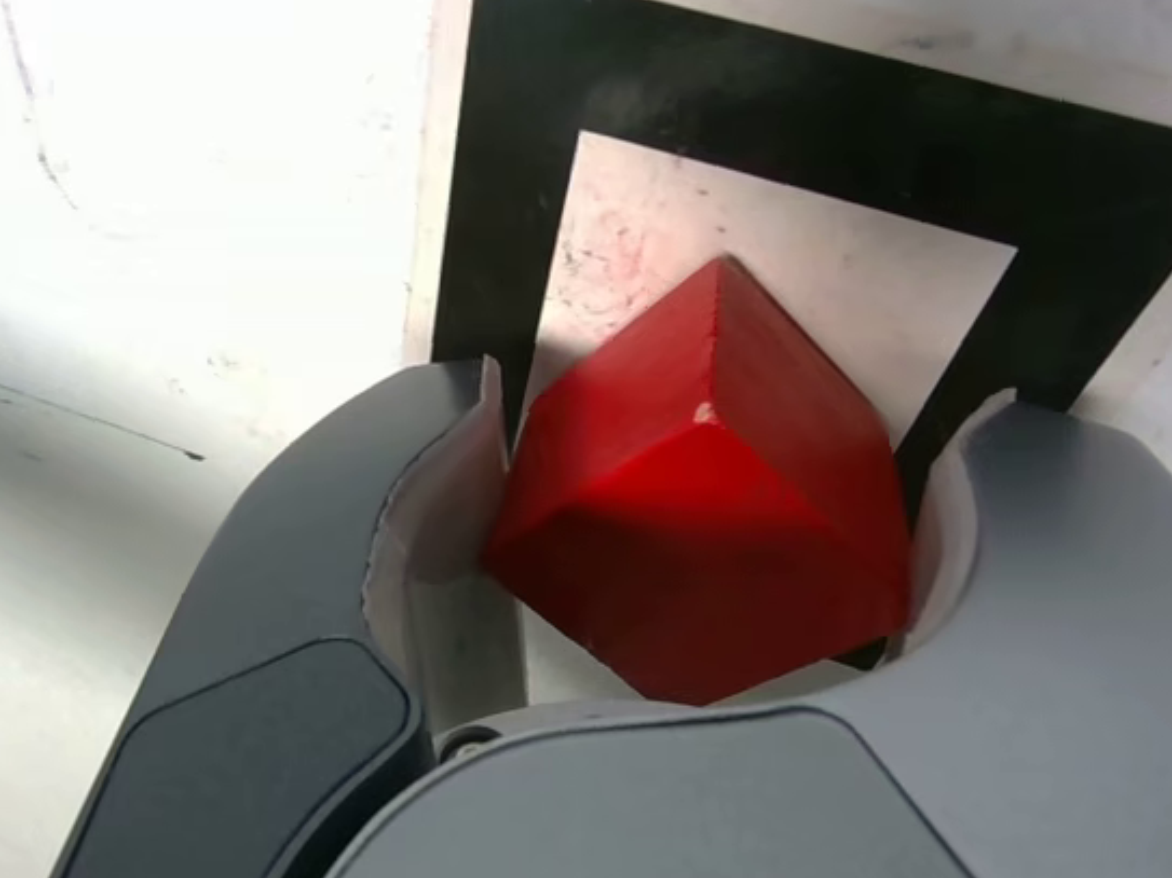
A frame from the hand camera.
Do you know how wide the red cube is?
about 2.2 inches

